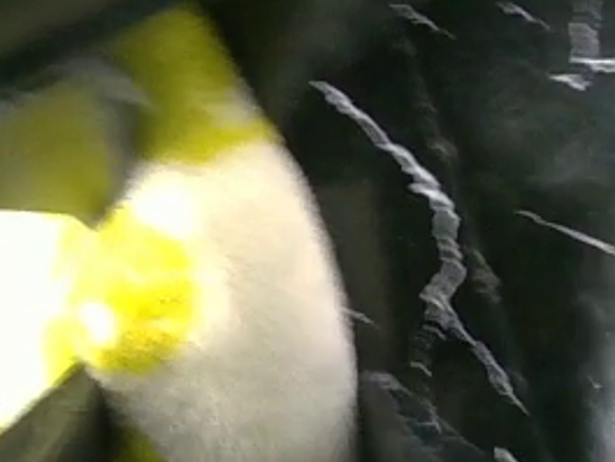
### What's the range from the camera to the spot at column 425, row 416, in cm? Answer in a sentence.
From the lens, the spot at column 425, row 416 is about 15.1 centimetres away.

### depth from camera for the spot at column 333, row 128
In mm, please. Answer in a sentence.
Relative to the camera, the spot at column 333, row 128 sits at a depth of 156 millimetres.

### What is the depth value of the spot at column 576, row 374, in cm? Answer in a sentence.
The camera sees the spot at column 576, row 374 at a depth of 14.6 centimetres.

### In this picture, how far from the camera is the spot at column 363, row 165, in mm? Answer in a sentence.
The spot at column 363, row 165 sits 155 millimetres from the camera.

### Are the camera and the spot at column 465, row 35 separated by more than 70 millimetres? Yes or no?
yes

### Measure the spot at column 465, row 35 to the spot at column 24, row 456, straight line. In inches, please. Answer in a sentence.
From the spot at column 465, row 35 to the spot at column 24, row 456 it is 3.8 inches.

